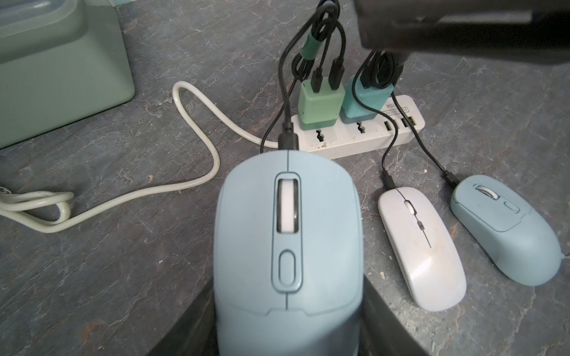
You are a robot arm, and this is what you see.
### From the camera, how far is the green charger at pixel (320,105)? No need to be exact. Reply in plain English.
That's 19 cm.

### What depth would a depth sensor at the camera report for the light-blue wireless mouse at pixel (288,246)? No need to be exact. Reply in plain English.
Roughly 7 cm from the viewpoint.

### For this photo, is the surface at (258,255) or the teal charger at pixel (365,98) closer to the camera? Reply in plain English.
That's the surface at (258,255).

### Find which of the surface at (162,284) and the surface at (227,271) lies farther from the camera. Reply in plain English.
Probably the surface at (162,284).

